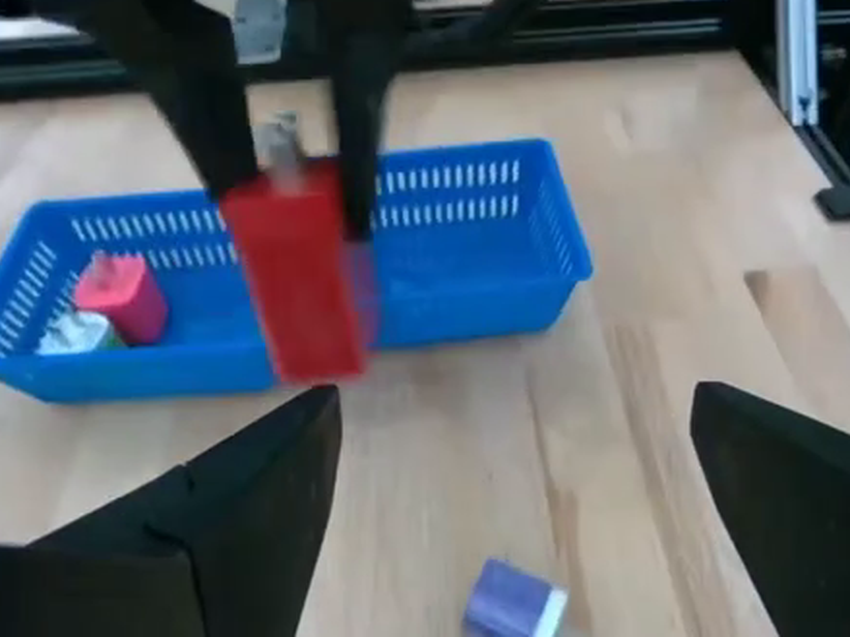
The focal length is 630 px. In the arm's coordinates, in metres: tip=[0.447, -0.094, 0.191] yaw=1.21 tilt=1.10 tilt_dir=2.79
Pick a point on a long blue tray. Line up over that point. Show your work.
Long blue tray: pixel (444, 293)
Going straight down, the gripper lands: below the image
Error right in the image ≈ -0.019 m
Error up in the image ≈ 0.146 m
Image right, in the arm's axes = (cos(yaw), sin(yaw)) = (cos(1.21), sin(1.21)) = (0.353, 0.936)
Image up, in the arm's axes = (-sin(yaw), cos(yaw)) = (-0.936, 0.353)
Move = error right · image right + error up · image up = -0.019 · (0.353, 0.936) + 0.146 · (-0.936, 0.353) = (-0.143, 0.034) m
Goal = tip + move = (0.447, -0.094) + (-0.143, 0.034) = (0.304, -0.060) m
Length of the move = √((-0.143)² + 0.034²) = 0.147 m
Already lined up (within 0.02 m)? 0.147 ≥ 0.02, so no
